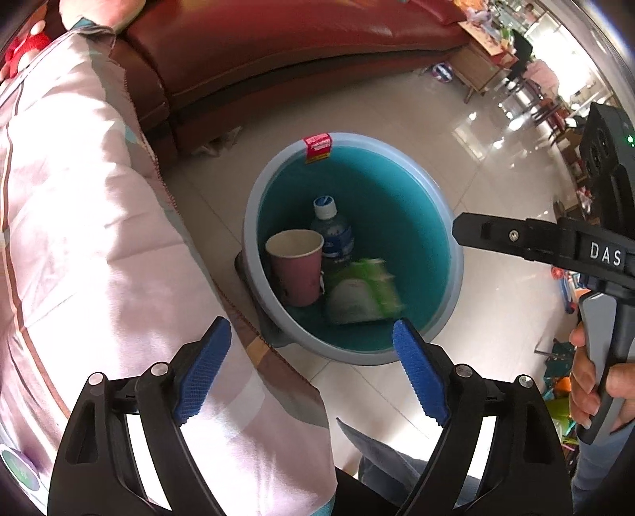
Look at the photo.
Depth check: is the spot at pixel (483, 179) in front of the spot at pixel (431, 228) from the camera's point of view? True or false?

False

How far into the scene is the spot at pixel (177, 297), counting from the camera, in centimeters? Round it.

12 cm

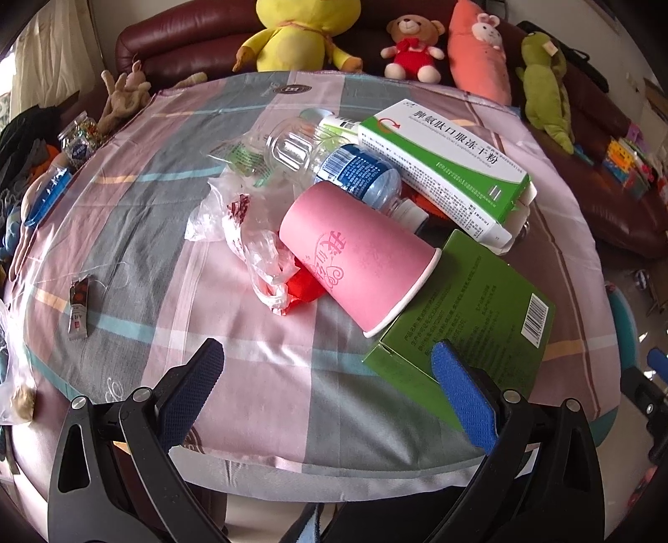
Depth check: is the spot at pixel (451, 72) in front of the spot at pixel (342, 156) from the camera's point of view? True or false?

False

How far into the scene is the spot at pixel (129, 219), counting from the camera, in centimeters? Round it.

24 cm

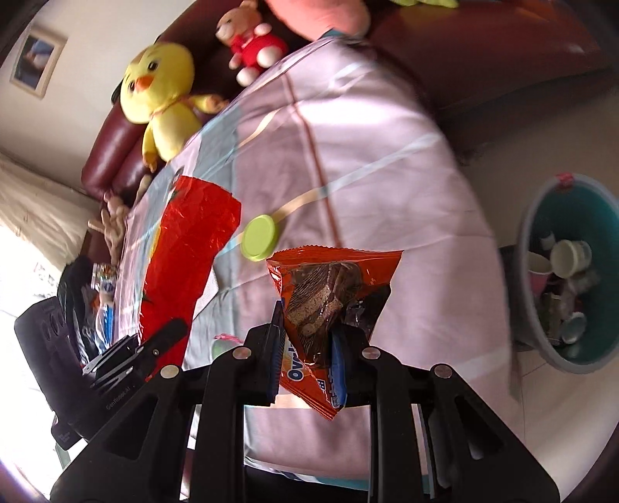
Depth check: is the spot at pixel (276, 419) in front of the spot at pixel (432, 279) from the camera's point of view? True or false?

False

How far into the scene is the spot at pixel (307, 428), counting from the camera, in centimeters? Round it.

18 cm

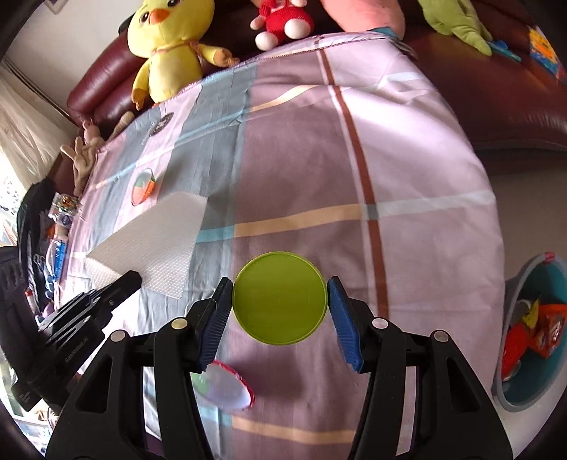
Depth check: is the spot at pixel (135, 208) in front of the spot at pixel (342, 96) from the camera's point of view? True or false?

False

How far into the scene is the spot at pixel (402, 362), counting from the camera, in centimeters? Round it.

5 cm

